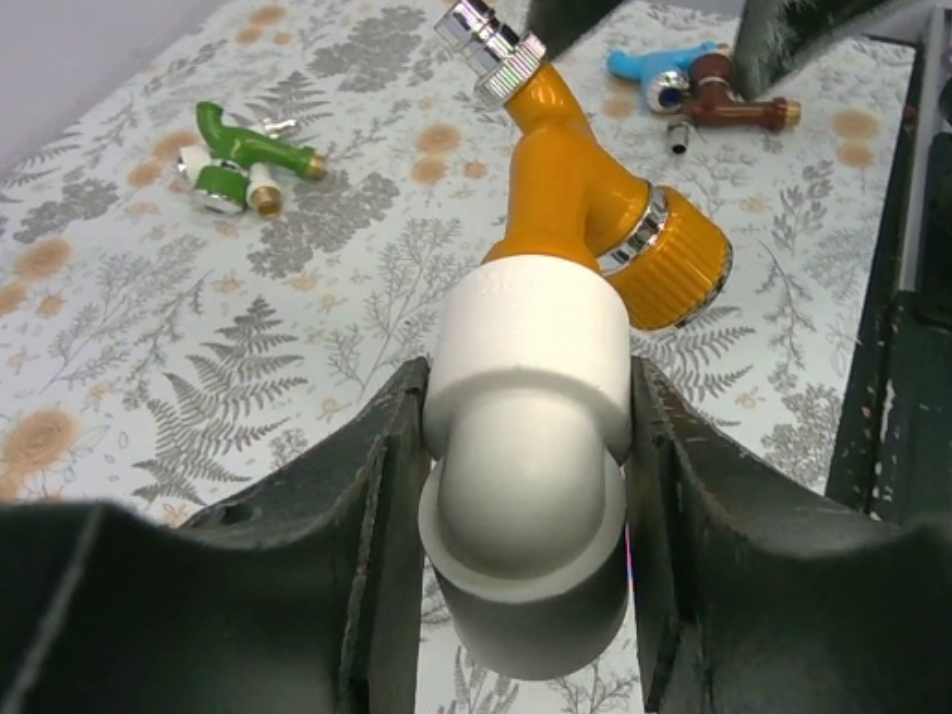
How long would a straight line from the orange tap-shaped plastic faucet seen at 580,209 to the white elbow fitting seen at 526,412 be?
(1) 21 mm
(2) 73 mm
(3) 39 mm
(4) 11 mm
2
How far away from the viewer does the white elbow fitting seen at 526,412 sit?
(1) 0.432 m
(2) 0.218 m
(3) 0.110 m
3
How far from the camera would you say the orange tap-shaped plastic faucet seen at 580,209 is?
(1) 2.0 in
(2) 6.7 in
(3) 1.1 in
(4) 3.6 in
2
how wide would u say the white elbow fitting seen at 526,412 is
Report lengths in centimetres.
2.3 cm
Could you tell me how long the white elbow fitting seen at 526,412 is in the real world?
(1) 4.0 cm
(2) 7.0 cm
2
